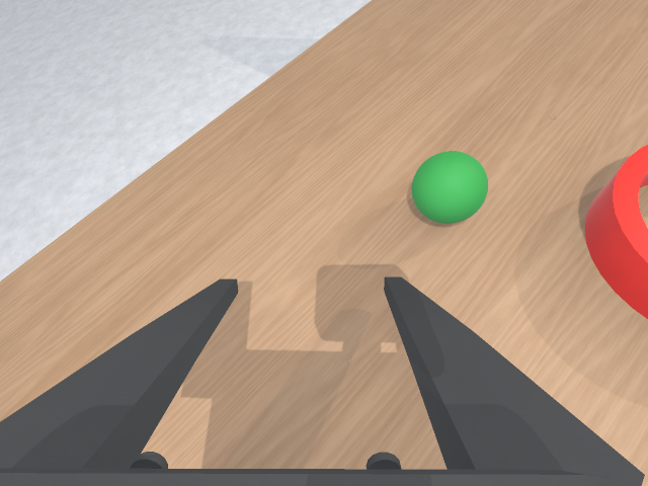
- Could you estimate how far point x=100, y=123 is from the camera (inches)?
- 60.0 in.
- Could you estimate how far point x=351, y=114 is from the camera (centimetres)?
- 22.7 cm.
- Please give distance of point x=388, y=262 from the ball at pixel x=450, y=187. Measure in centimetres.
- 4.7 cm.
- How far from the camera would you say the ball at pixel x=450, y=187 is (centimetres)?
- 14.4 cm.
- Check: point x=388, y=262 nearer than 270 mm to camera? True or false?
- True.
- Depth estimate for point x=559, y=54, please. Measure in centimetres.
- 21.8 cm.
